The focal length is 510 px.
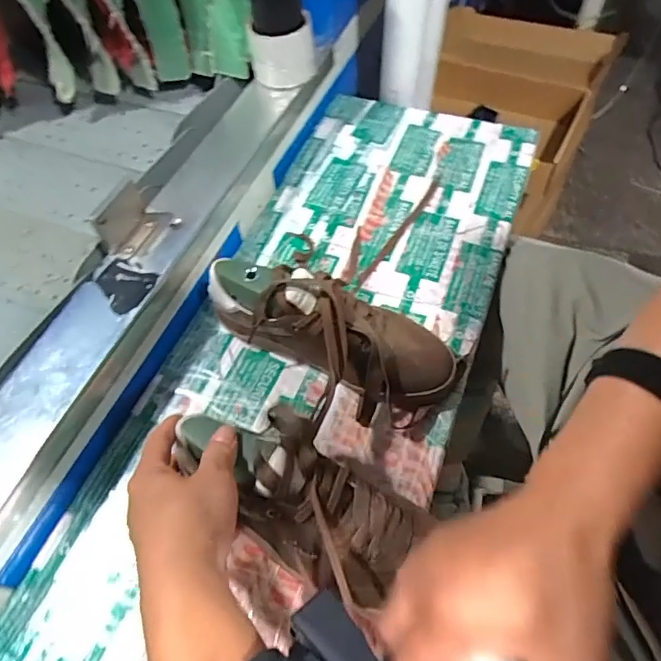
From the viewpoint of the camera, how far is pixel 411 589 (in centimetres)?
28.6

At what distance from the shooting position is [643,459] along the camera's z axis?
27.4cm

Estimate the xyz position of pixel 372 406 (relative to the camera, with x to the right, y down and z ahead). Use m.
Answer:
(0.042, 0.075, 0.500)

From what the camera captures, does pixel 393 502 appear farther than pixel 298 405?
No

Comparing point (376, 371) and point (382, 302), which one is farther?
point (382, 302)

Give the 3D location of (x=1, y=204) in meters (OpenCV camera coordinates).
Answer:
(-0.449, -0.171, 0.689)

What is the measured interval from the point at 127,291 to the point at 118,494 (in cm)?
20.1

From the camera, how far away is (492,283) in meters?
0.600

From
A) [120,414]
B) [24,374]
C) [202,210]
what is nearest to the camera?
[24,374]

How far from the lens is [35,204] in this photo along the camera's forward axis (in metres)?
0.685

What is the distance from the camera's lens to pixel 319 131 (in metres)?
0.767

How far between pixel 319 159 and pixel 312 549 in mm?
542

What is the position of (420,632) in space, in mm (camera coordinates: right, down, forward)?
(48, 161, 271)

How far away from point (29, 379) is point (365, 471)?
32.8 cm

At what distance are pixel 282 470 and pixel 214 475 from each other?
5.9 cm

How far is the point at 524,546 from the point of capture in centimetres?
26.9

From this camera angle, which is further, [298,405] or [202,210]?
[202,210]

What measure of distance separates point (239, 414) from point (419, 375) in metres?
0.190

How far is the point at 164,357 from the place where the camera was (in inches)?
22.18

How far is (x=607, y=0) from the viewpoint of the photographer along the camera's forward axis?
1.415 meters

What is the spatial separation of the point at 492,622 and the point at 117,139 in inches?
29.46

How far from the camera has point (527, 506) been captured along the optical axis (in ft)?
0.923

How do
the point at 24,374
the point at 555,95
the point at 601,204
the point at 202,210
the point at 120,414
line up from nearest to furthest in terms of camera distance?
the point at 24,374
the point at 120,414
the point at 202,210
the point at 555,95
the point at 601,204
